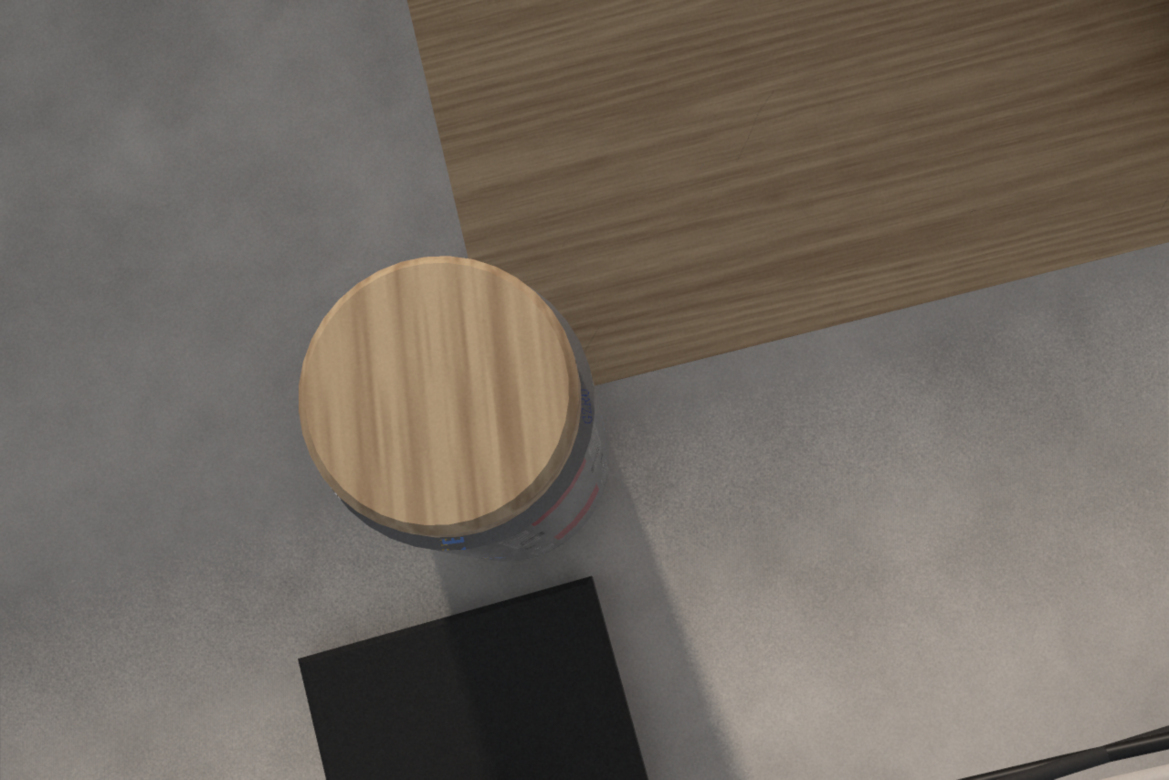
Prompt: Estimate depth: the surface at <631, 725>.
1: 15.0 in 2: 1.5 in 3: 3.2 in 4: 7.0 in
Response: 1: 15.0 in

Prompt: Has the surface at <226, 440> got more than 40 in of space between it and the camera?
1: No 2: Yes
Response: 1: No

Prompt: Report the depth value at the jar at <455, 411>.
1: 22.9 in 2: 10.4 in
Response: 2: 10.4 in

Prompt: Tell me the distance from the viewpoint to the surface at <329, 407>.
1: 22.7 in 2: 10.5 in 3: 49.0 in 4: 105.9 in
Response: 2: 10.5 in

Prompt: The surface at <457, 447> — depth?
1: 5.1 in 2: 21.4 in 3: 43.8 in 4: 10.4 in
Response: 4: 10.4 in

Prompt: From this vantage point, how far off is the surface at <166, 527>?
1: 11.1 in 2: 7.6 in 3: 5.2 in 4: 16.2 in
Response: 4: 16.2 in

